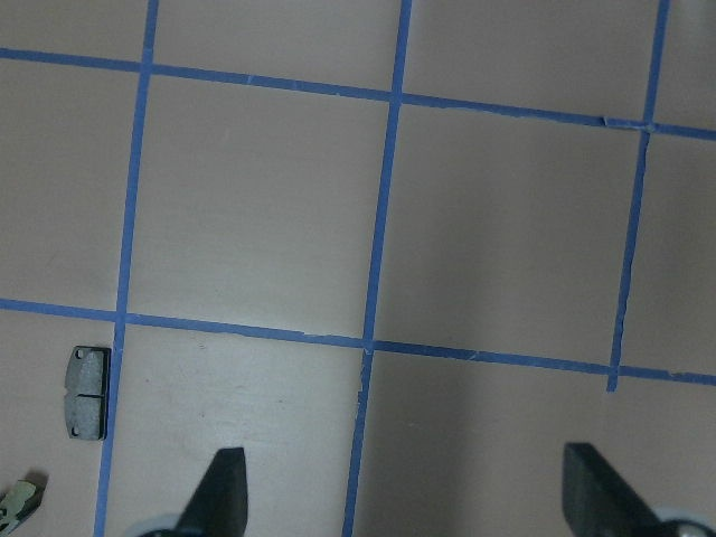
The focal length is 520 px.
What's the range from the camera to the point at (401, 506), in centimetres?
50.9
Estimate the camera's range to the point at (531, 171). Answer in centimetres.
50.1
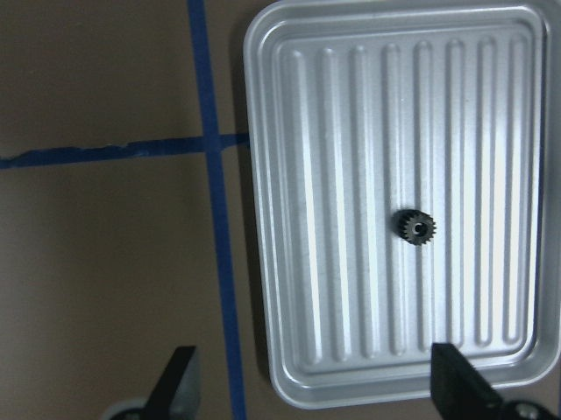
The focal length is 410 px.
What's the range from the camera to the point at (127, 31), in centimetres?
24.2
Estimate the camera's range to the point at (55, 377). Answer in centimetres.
27.6
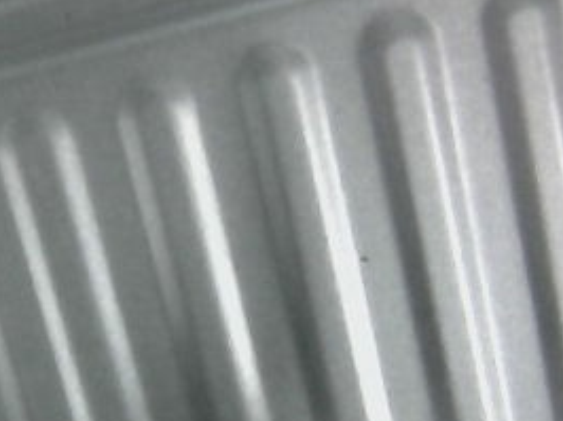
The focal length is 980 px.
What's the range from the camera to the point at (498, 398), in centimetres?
17.4
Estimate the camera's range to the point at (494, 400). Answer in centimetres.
17.3
